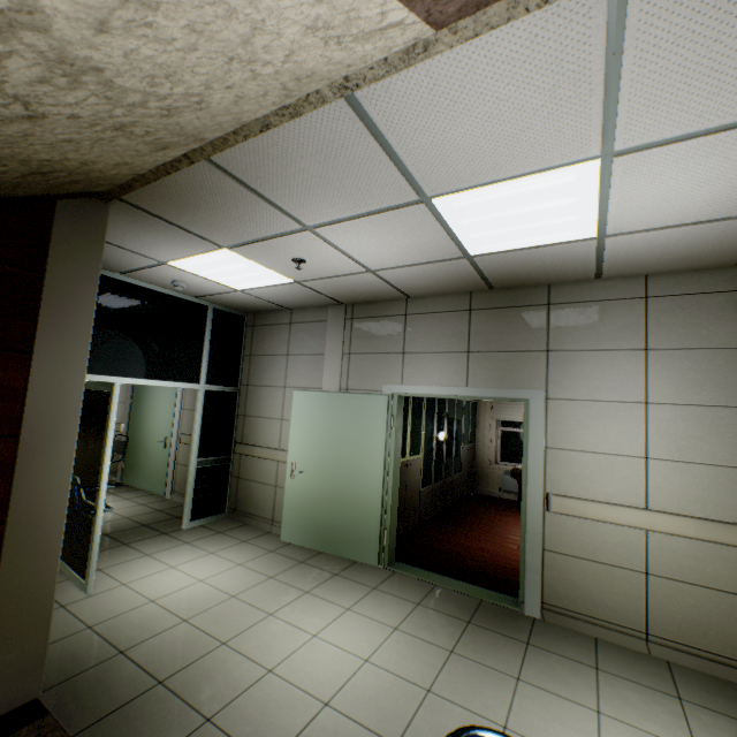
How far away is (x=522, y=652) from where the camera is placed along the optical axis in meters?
3.01

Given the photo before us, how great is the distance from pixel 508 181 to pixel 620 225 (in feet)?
3.31

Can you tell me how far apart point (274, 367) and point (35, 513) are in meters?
3.61

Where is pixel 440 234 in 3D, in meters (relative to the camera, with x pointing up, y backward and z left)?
(1.05, -2.89, -0.56)

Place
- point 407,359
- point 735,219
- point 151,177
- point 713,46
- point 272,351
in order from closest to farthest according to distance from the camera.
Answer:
point 713,46 → point 151,177 → point 735,219 → point 407,359 → point 272,351

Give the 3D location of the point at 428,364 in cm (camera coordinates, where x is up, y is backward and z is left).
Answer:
(5, -443, -73)

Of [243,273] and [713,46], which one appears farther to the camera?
[243,273]

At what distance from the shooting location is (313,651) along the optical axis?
286 cm

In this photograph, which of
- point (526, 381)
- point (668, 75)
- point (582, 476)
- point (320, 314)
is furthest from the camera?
point (320, 314)

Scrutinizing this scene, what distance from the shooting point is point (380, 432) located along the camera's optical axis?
4.53 meters

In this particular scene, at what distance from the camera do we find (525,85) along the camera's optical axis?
5.04 feet

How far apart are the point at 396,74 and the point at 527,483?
11.7 ft

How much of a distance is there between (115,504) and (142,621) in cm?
377

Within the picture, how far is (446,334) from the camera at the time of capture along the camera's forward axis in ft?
14.3

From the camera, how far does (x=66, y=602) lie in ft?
10.7

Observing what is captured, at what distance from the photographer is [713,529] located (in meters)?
2.96

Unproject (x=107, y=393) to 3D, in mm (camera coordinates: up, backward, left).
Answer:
(-248, -3697, 2617)

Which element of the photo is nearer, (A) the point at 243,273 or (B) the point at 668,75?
(B) the point at 668,75

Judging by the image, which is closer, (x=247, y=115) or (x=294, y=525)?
(x=247, y=115)

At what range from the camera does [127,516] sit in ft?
18.3

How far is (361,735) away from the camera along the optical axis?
7.09 feet

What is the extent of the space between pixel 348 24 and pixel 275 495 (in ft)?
17.5

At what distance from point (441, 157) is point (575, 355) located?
2.55 m
